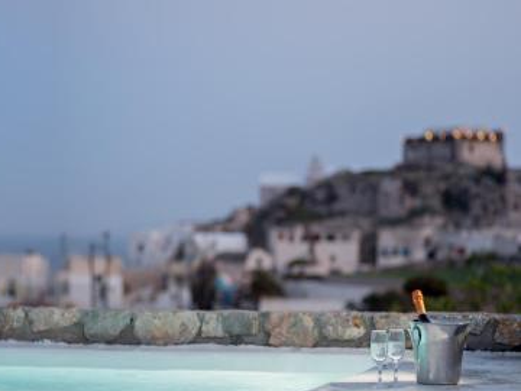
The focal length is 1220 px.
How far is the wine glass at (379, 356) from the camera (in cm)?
480.5
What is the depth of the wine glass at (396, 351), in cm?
482.8
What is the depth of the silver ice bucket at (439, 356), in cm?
480.1
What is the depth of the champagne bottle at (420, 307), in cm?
493.4
